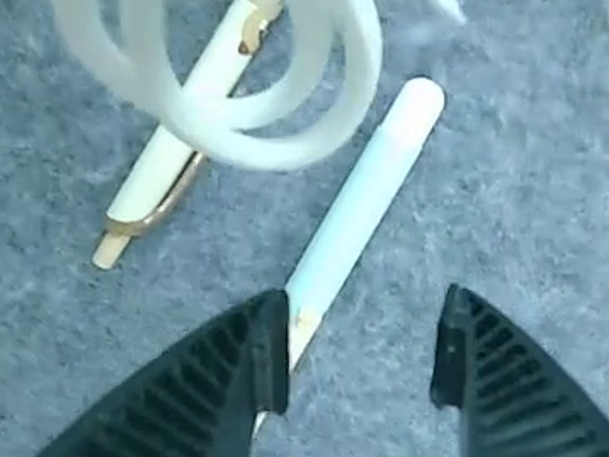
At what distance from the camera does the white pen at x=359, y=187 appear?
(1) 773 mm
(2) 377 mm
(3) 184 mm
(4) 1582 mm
3
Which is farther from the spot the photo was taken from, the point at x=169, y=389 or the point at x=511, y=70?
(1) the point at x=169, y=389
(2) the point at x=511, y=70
2
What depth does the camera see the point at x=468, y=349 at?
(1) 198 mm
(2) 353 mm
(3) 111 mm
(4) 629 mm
3
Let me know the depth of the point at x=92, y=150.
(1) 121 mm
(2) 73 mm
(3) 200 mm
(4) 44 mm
3
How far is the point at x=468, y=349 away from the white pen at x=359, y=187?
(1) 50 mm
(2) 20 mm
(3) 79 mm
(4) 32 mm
3
